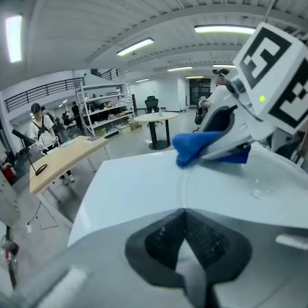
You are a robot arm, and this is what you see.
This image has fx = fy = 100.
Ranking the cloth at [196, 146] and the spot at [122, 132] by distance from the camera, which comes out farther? spot at [122, 132]
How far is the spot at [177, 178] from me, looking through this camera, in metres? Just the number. 0.15
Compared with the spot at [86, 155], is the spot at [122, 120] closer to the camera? No.
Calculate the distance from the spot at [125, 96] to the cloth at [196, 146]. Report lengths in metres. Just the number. 4.67
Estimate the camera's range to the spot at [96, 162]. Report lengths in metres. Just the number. 2.41
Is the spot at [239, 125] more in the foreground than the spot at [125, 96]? Yes.
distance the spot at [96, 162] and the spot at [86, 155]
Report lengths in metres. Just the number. 1.49
